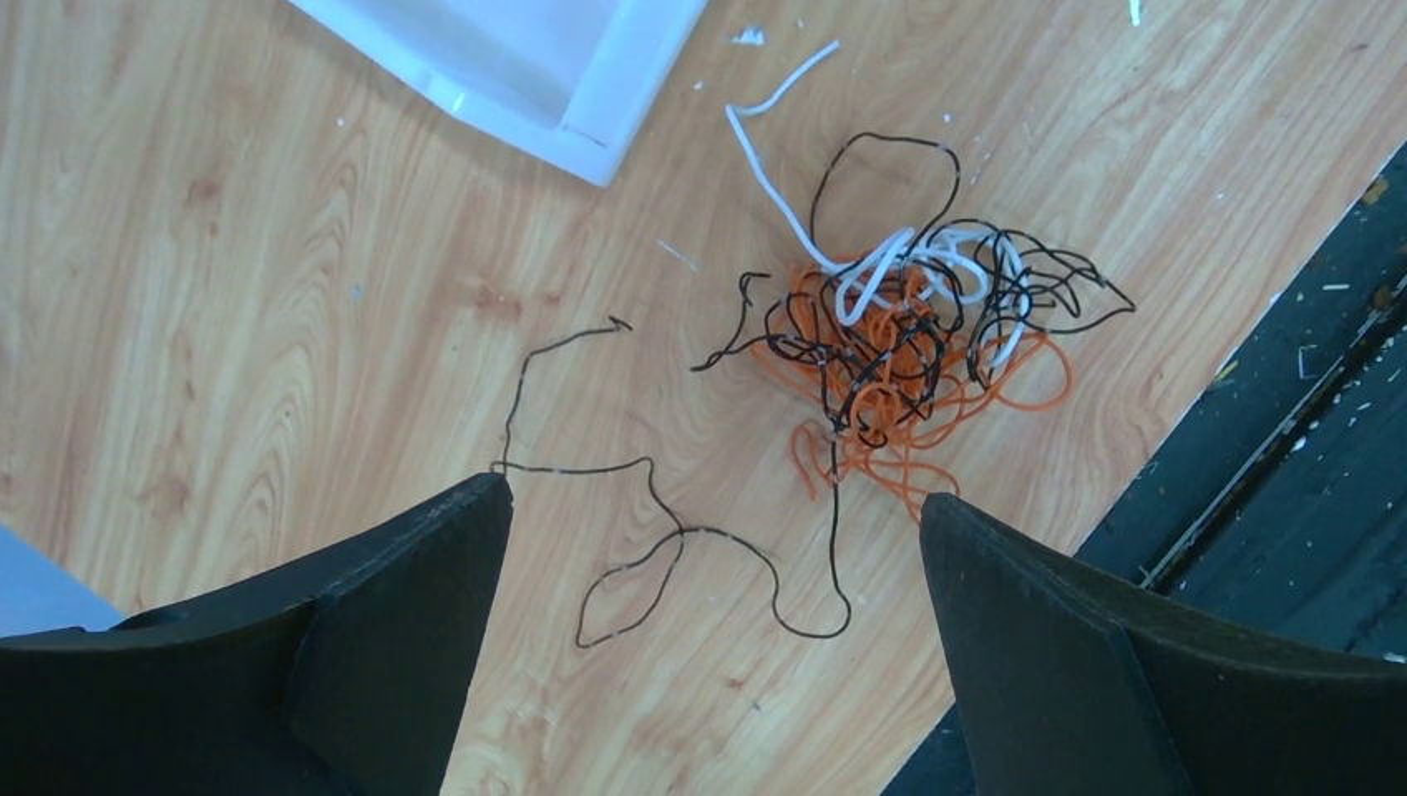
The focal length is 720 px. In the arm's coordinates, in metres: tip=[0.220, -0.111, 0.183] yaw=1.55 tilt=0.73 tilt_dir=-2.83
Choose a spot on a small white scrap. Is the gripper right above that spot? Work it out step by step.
Small white scrap: pixel (749, 37)
Where the gripper would land: (816, 392)
Offset right in the picture ≈ -0.039 m
Offset up in the picture ≈ 0.140 m
Picture right, in the arm's axes = (cos(yaw), sin(yaw)) = (cos(1.55), sin(1.55)) = (0.021, 1.000)
Picture up, in the arm's axes = (-sin(yaw), cos(yaw)) = (-1.000, 0.021)
Move = offset right × picture right + offset up × picture up = -0.039 × (0.021, 1.000) + 0.140 × (-1.000, 0.021) = (-0.141, -0.036) m
New position = tip + move = (0.220, -0.111) + (-0.141, -0.036) = (0.079, -0.147) m
Distance to move = √((-0.141)² + (-0.036)²) = 0.146 m
Lined up (within 0.02 m)? 0.146 ≥ 0.02, so no
